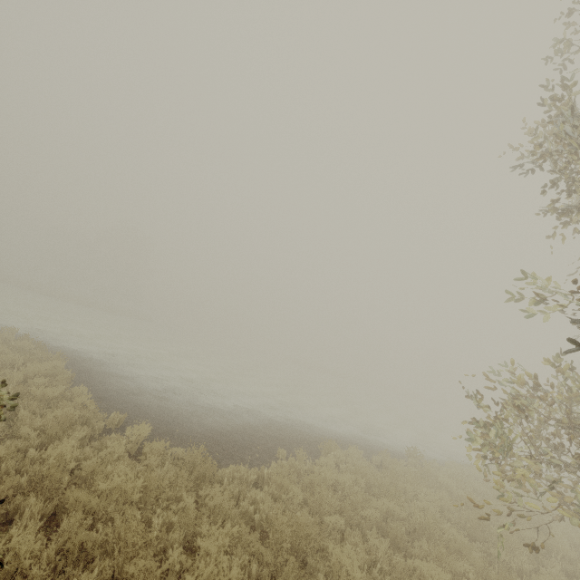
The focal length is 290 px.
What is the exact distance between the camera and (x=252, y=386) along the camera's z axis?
21.6 metres

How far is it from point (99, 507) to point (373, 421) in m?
20.7

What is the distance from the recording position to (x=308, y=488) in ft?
24.1

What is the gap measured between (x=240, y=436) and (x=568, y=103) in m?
11.9

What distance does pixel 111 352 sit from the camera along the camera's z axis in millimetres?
17938

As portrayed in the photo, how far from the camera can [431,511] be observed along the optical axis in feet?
26.0

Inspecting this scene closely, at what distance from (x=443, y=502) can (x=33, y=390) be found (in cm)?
1182

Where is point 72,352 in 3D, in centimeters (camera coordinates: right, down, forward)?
(-1136, 324, 1512)

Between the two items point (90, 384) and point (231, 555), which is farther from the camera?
point (90, 384)

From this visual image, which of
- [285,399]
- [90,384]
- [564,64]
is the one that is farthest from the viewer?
[285,399]

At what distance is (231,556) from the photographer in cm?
464

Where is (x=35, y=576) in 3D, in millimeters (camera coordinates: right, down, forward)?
(-2861, 3228, 3264)

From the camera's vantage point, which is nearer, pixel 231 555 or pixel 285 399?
pixel 231 555

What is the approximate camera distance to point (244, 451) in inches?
361

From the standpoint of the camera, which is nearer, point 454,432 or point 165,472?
point 165,472

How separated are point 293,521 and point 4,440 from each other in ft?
20.4

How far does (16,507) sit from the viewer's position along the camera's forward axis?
172 inches

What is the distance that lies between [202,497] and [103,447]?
103 inches

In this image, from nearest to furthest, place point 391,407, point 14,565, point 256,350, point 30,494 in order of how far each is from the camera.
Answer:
point 14,565
point 30,494
point 391,407
point 256,350
